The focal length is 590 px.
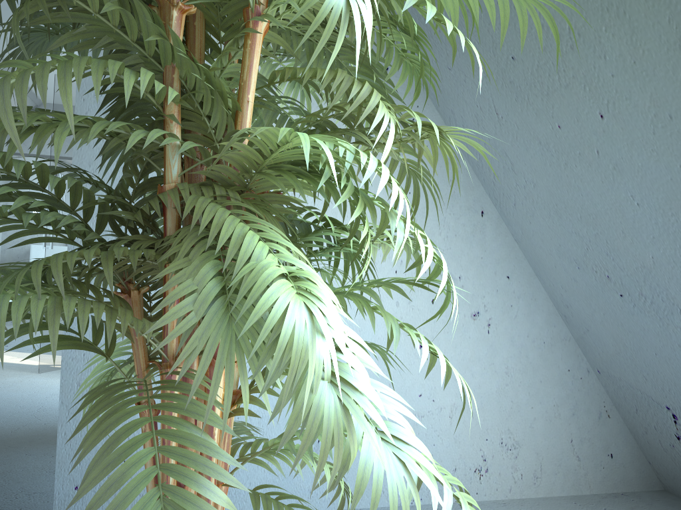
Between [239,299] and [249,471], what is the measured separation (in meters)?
1.52

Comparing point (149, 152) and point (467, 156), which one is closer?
point (149, 152)

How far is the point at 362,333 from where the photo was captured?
6.68ft

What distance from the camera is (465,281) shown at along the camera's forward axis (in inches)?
84.0

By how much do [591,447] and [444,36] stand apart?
162cm

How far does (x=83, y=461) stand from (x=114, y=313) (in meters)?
1.36

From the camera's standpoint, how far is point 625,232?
5.34ft

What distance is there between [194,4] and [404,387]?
1528 millimetres

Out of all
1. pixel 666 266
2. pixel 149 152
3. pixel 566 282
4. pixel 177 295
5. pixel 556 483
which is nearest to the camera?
pixel 177 295

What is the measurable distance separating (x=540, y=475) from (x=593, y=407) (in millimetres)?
333

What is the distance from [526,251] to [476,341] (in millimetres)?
379

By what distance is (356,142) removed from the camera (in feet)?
3.06

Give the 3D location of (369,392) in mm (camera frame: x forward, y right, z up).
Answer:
(589, 29, -137)

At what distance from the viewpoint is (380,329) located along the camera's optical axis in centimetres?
205

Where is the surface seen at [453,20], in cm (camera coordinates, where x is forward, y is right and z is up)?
(92, 18, 37)

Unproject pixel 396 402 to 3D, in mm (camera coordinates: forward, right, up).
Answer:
(690, 66, -173)

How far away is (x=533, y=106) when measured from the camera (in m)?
1.65

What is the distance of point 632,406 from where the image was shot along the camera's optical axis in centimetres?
217

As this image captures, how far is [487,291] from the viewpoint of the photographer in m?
2.16

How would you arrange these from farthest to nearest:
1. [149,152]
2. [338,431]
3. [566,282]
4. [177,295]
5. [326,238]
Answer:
[566,282] > [326,238] > [149,152] > [177,295] > [338,431]

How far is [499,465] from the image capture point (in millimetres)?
2166

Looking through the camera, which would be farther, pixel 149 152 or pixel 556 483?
pixel 556 483

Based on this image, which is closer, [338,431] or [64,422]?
[338,431]
